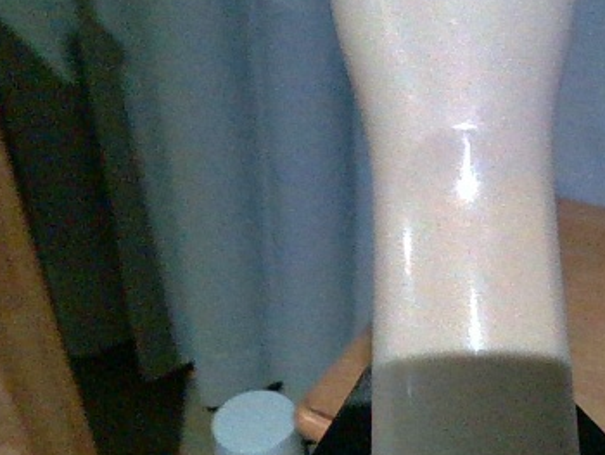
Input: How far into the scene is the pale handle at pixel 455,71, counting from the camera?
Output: roughly 8.0 centimetres
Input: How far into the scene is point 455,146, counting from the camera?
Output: roughly 7.8 centimetres
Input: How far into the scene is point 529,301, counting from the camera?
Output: roughly 7.2 centimetres
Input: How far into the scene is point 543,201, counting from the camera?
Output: roughly 7.8 centimetres
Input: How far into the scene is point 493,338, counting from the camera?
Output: roughly 7.0 centimetres
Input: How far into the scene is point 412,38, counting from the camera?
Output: roughly 8.3 centimetres
